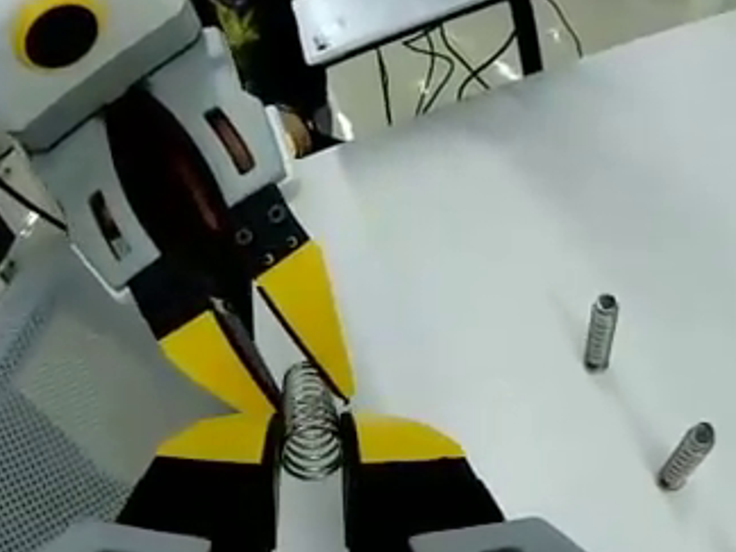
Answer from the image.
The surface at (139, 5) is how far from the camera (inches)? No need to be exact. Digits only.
4
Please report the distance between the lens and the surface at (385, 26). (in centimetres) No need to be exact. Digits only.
43
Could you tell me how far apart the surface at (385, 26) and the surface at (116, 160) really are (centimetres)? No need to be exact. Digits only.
37
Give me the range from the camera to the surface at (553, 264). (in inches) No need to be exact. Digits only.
13
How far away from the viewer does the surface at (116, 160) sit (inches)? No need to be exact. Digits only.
6
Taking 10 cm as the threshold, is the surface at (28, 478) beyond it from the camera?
yes
